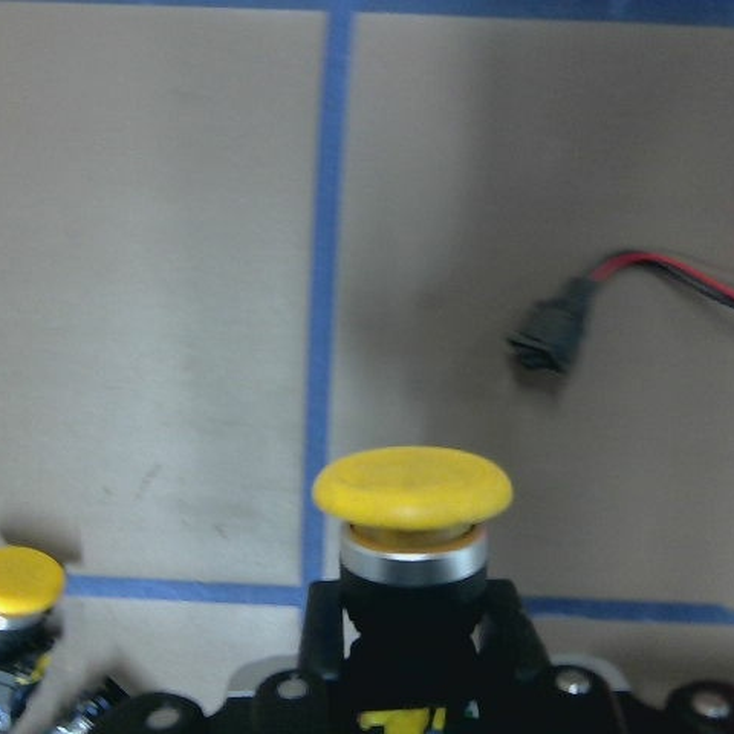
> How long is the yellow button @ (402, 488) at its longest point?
Approx. 0.040 meters
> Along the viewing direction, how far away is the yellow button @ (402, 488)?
Approx. 0.138 meters
